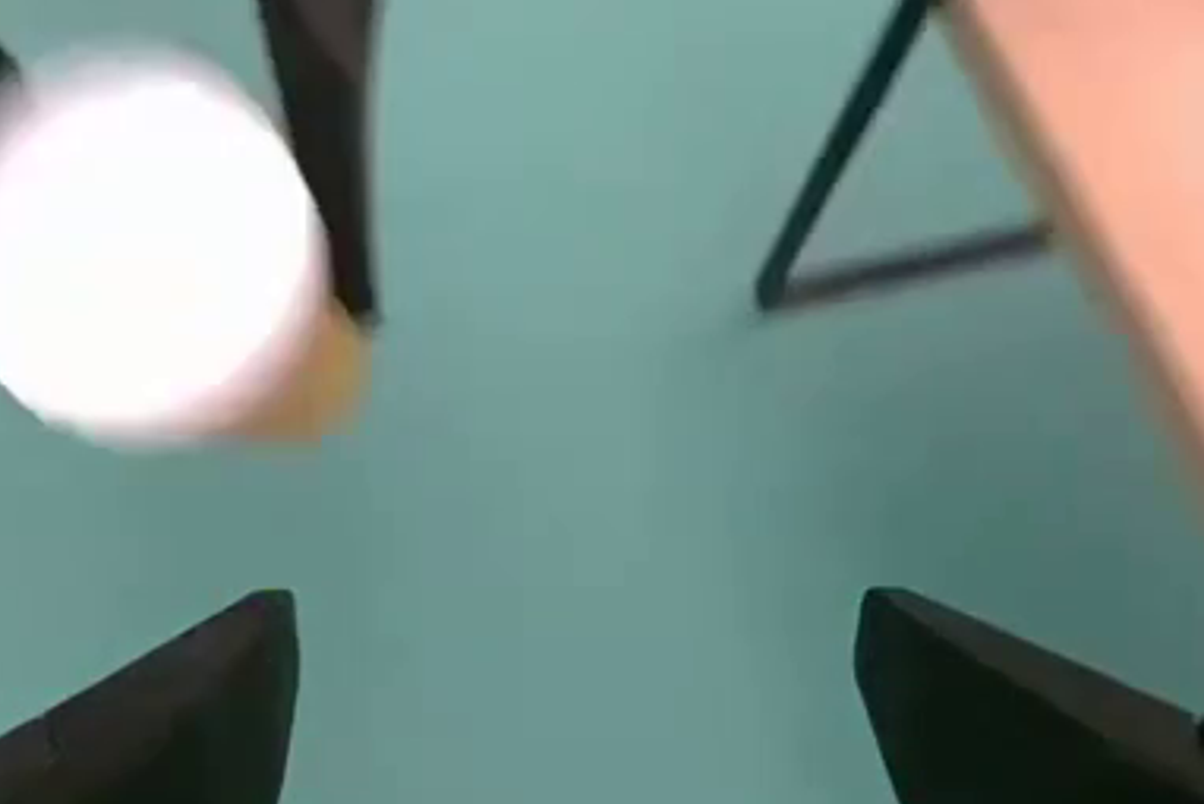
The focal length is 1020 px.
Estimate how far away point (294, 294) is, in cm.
11.9
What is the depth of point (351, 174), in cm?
14.4
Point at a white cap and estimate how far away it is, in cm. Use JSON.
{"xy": [133, 247], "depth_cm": 12.0}
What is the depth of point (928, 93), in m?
0.392
